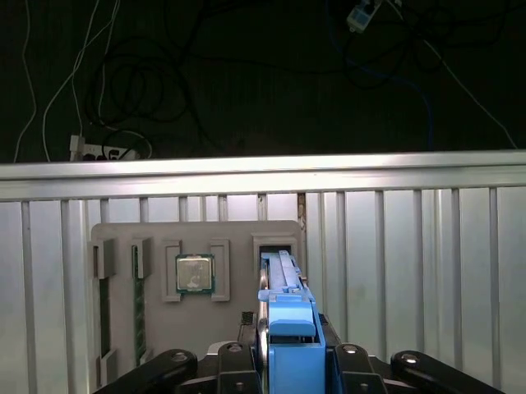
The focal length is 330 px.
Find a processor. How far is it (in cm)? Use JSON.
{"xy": [195, 273], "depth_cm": 30.8}
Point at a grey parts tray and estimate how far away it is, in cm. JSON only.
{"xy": [239, 234], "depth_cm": 32.1}
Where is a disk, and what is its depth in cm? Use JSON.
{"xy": [288, 324], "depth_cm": 12.1}
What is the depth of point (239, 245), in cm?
32.0
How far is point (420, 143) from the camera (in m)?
1.171
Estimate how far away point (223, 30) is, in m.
1.150
